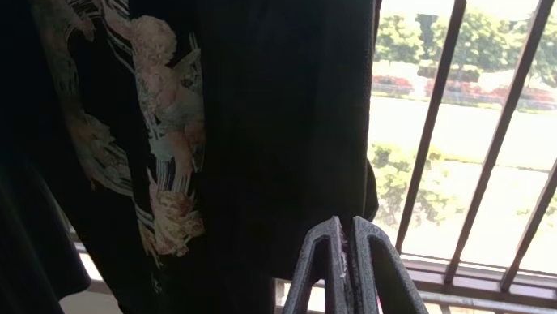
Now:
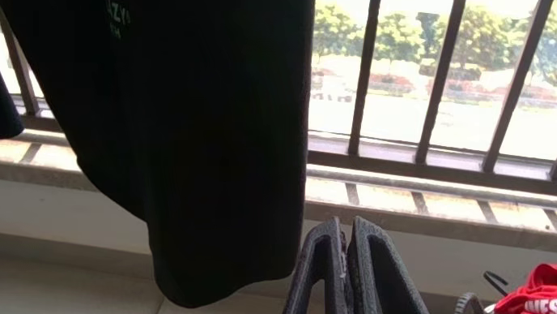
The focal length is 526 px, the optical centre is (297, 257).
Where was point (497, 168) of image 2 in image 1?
[456, 278]
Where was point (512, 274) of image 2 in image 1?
out of view
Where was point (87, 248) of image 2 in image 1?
out of view
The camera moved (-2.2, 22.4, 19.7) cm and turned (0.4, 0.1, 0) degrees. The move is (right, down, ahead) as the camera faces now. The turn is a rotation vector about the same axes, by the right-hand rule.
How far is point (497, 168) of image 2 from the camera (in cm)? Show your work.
In image 1: (456, 278)
Lens distortion: small
Without the rotation = (456, 278) rotated by (-0.4, -0.1, 0) degrees = (455, 282)
Shift in y = 282 - 168 = 114 px
Pixels from centre = 282 - 257 = 25 px
Depth = (focal length * move down - pixels from centre * move ahead) / shift = (526 * 22.4 - 25 * 19.7) / 114 = (11782.4 - 492.5) / 114 = 11289.9 / 114 = 99.0 cm
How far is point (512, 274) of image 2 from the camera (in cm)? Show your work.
In image 1: out of view, so can't triangulate
Depth by eye: about 103.2 cm
